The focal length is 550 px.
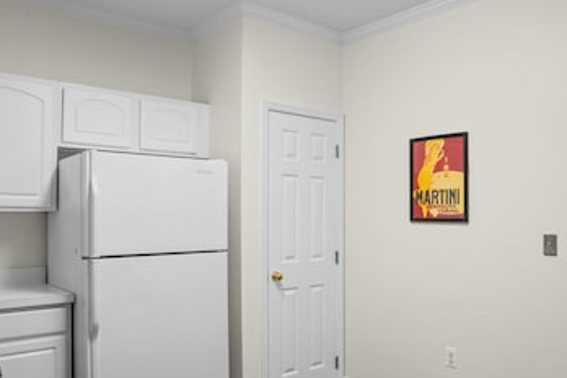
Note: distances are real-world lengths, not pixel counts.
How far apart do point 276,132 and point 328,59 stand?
742 millimetres

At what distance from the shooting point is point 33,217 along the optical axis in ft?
11.6

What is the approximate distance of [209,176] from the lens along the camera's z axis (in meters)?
3.37

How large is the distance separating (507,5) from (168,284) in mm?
2466

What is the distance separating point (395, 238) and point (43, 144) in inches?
85.4

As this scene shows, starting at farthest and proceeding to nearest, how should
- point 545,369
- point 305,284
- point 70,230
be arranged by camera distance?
point 305,284
point 70,230
point 545,369

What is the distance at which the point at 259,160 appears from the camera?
11.9 feet

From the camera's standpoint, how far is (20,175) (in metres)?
3.23

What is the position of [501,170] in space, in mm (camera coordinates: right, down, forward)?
(1228, -107, 2967)

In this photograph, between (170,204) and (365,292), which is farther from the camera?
(365,292)

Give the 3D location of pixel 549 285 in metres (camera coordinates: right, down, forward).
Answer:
(1.40, 0.51, 2.68)

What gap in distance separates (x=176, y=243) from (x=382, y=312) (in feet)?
4.77

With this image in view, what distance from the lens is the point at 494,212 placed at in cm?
298

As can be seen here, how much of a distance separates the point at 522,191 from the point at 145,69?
2.64m

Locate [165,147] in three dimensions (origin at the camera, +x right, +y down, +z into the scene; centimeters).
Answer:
(-75, -26, 374)

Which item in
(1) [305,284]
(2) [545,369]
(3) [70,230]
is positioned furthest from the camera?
(1) [305,284]

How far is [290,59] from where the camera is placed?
3.80m

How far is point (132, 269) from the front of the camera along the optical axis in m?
3.07

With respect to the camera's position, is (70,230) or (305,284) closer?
(70,230)

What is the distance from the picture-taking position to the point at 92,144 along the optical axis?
3486 millimetres

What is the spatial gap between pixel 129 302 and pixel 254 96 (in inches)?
58.2

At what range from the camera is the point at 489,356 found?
296 cm
